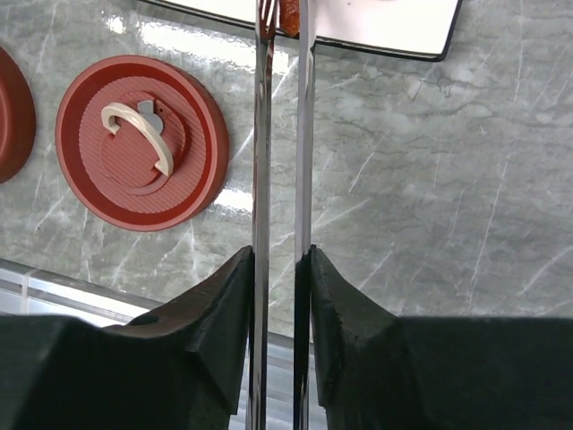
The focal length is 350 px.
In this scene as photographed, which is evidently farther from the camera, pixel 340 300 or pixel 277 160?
pixel 277 160

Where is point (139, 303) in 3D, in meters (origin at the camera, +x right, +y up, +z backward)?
(-0.121, -0.071, -0.275)

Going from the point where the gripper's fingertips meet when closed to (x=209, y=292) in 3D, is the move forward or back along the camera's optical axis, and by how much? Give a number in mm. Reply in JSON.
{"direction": "back", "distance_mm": 54}

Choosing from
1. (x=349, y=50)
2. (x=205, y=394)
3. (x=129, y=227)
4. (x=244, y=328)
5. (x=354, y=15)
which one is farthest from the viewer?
(x=129, y=227)

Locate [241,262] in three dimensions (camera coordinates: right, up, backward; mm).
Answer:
(-18, -18, -124)

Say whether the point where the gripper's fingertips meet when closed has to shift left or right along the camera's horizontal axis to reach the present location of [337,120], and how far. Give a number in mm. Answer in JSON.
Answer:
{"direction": "right", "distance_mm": 35}

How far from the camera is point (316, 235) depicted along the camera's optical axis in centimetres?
24.8

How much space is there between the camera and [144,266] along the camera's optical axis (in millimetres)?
269

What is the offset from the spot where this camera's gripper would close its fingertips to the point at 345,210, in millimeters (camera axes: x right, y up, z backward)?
(41, 20, -94)

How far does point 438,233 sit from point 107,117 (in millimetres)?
229

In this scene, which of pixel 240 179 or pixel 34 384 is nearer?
pixel 34 384

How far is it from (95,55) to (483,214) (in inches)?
11.21

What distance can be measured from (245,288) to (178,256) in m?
0.157

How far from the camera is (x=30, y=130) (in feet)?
0.825

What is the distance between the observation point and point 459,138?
0.738ft

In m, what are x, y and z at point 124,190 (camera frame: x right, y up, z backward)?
(-0.119, 0.016, -0.245)

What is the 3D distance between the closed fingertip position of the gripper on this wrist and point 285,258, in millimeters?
107

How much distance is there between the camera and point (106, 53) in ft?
0.780

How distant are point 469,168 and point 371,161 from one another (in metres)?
0.064

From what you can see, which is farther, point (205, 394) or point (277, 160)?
point (277, 160)

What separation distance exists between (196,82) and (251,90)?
0.116 ft

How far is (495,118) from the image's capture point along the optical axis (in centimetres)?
22.0

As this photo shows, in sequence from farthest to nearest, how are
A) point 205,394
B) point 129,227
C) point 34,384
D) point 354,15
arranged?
point 129,227 > point 354,15 > point 205,394 > point 34,384

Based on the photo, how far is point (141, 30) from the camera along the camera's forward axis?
232mm

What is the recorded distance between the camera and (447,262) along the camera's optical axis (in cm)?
24.3

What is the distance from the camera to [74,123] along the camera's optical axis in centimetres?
23.6
